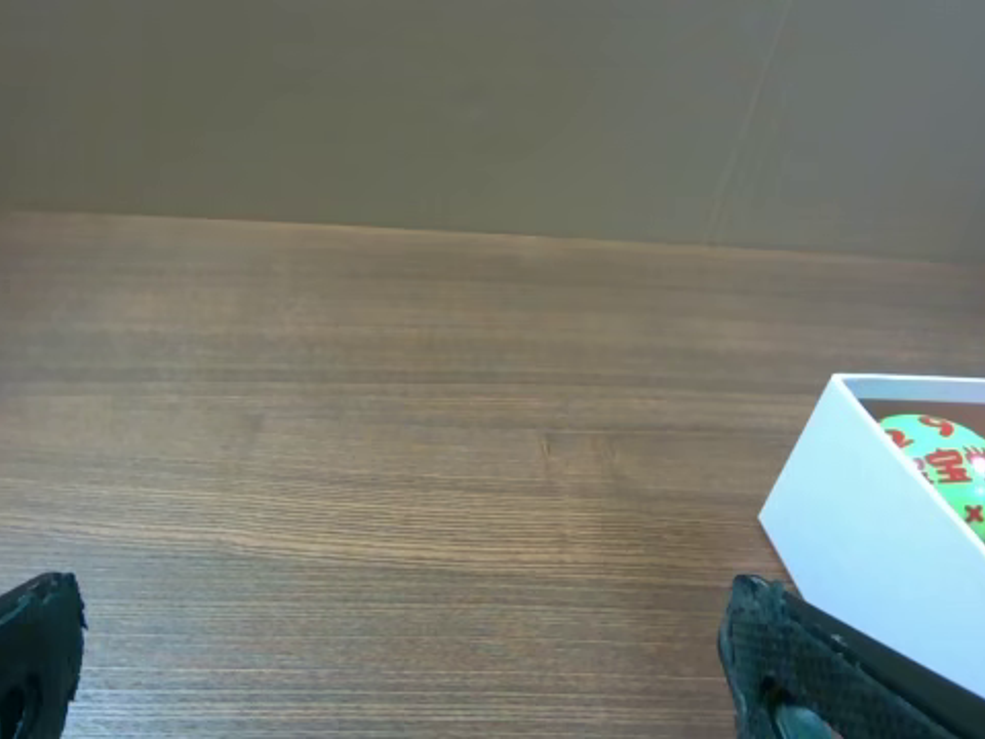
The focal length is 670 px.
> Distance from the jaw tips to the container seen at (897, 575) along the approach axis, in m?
about 0.114 metres
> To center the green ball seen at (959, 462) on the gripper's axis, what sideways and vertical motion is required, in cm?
right by 21.5 centimetres / down by 7.2 centimetres
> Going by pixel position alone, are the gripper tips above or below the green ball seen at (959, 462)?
below
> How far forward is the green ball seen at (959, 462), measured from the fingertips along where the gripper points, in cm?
about 14.4 centimetres
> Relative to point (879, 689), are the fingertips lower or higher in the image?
higher
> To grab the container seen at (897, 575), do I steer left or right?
right
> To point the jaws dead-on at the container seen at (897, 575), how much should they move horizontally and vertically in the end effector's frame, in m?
right by 0.181 metres / down by 0.102 metres
